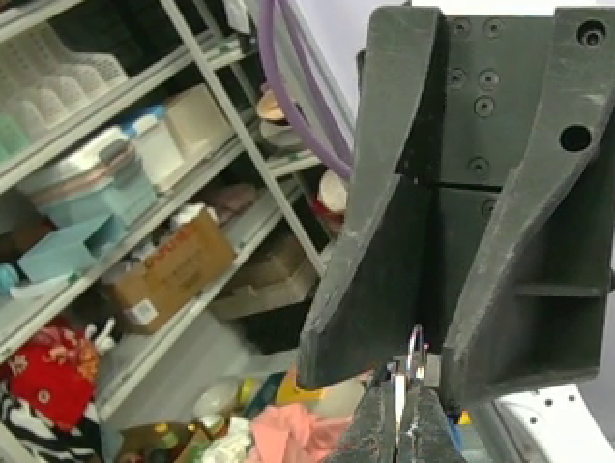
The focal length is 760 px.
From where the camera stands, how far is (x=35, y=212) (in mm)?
2380

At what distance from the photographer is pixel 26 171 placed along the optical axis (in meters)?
2.12

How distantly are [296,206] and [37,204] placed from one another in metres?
0.84

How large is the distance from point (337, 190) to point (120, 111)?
705 mm

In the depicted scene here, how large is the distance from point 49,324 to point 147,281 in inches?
12.33

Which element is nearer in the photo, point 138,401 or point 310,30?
point 310,30

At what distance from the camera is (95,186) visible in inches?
86.58

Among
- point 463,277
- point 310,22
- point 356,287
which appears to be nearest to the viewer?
point 356,287

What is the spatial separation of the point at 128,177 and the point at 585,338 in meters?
2.19

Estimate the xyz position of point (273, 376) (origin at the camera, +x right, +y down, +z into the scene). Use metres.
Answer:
(-0.112, 0.495, 2.605)

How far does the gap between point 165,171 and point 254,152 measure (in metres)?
0.31

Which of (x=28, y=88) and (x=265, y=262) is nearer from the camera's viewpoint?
(x=28, y=88)

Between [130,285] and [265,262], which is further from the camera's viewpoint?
[265,262]

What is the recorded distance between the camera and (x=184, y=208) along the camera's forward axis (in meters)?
2.50

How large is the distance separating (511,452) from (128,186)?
1.68 meters

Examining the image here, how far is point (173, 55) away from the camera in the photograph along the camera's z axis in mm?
2603

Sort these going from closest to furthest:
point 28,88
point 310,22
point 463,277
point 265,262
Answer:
point 463,277 < point 310,22 < point 28,88 < point 265,262

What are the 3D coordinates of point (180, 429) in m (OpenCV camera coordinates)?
(-0.363, 0.574, 2.248)

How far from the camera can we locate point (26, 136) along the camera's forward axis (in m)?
2.24

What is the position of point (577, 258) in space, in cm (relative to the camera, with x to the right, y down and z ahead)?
(7.3, 0.7, 19.7)

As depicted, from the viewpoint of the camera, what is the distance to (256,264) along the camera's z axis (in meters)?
2.85

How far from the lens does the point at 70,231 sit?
2.22 m

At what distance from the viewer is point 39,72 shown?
2441 millimetres
